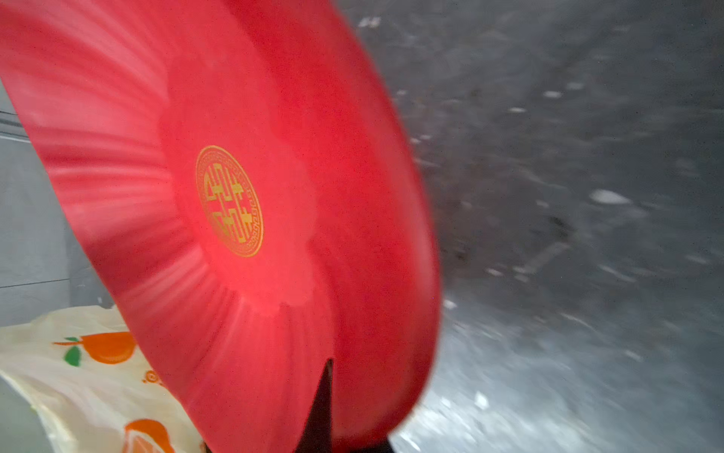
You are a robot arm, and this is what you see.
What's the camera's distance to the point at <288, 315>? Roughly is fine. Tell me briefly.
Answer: About 141 millimetres.
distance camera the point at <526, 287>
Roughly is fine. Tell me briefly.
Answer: Roughly 117 millimetres.
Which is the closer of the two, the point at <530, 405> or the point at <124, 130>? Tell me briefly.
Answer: The point at <530, 405>, by the look of it.
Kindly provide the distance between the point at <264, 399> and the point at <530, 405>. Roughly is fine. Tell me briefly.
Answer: roughly 130 millimetres
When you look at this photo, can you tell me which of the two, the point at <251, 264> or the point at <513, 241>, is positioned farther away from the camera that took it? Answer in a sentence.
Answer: I'd go with the point at <251, 264>.
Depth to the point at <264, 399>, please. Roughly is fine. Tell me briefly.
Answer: Depth: 133 millimetres.
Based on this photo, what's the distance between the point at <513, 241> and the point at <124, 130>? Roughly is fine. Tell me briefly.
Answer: Around 222 millimetres.
